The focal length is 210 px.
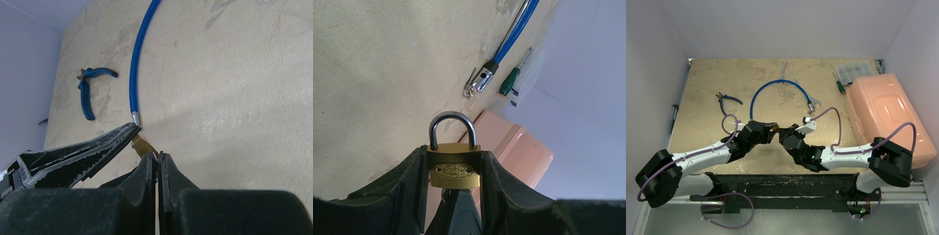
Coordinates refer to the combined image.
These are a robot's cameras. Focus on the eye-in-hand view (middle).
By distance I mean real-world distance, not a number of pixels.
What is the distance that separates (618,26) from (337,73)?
24.47 inches

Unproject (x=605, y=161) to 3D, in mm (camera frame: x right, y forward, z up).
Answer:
(498, 769, -163)

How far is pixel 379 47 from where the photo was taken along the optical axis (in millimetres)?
168

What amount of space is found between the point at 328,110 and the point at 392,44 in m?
0.074

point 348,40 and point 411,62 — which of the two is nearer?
point 348,40

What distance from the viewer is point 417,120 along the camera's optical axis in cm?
29.4

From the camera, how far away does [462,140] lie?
544 mm

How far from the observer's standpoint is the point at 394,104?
0.756ft

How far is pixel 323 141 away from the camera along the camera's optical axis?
0.176 metres

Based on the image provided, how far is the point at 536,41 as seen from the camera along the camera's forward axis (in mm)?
606

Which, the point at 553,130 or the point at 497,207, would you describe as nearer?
the point at 497,207

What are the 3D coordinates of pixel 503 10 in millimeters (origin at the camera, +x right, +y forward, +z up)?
(51, 318, 161)

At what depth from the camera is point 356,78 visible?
16.8cm

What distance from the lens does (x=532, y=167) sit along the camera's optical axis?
49.7cm

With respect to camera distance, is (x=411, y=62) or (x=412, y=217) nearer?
(x=412, y=217)

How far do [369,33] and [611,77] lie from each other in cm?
70.1

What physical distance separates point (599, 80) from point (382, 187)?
75.8cm
